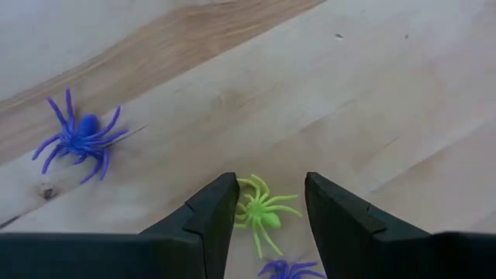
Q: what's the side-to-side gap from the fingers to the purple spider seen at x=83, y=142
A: Approximately 71 millimeters left.
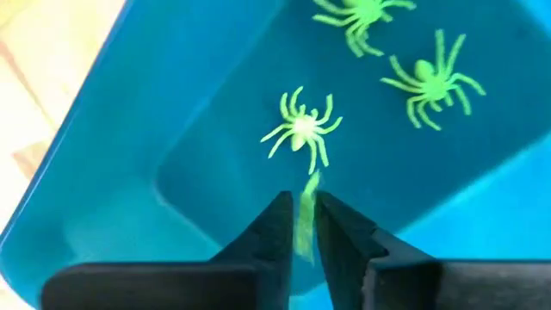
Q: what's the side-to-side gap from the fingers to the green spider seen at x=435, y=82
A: Approximately 48 millimeters right.
